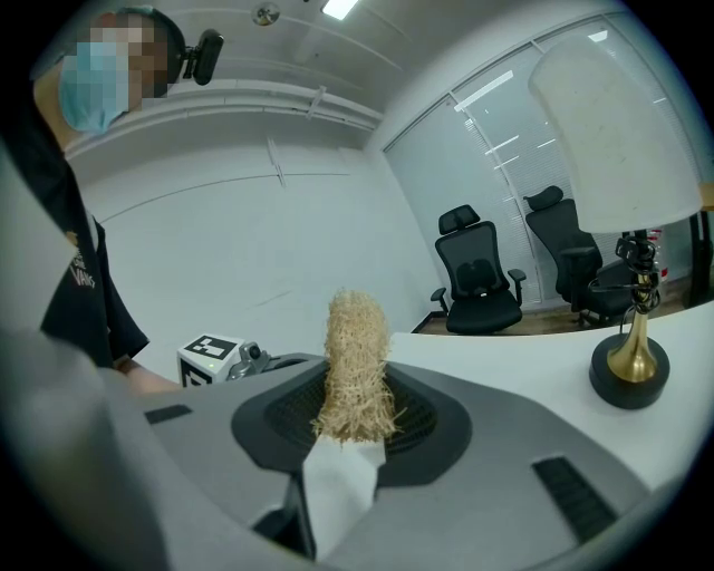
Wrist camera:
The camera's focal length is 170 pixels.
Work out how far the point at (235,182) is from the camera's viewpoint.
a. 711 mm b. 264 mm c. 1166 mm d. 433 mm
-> c
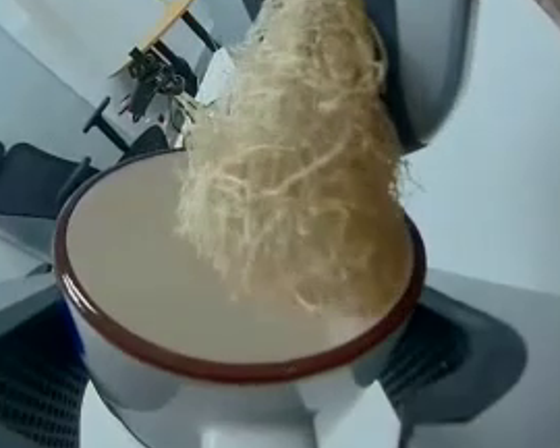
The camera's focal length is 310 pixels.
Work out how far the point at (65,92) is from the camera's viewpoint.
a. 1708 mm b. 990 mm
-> a
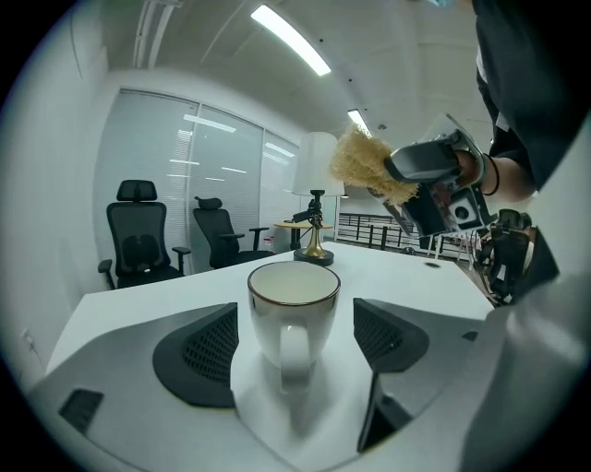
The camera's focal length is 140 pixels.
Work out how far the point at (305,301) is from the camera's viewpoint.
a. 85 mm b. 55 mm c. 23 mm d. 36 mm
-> a
